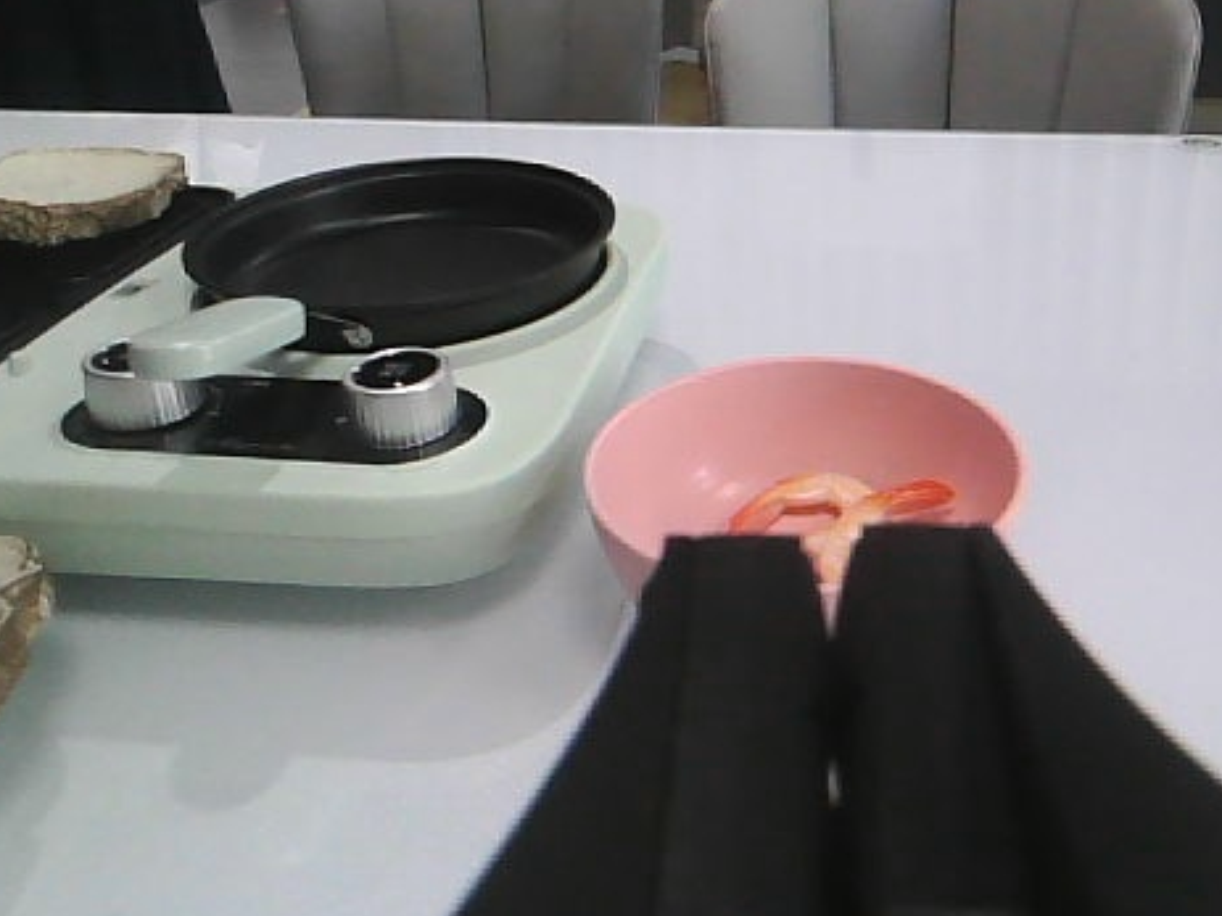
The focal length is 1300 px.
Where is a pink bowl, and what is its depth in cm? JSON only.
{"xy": [721, 434], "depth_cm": 44.0}
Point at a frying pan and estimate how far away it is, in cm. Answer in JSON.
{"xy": [423, 252], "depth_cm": 55.4}
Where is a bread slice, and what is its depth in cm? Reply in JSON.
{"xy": [35, 196], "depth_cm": 57.4}
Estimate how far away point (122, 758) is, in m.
0.359
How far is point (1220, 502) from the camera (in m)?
0.481
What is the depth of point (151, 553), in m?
0.392
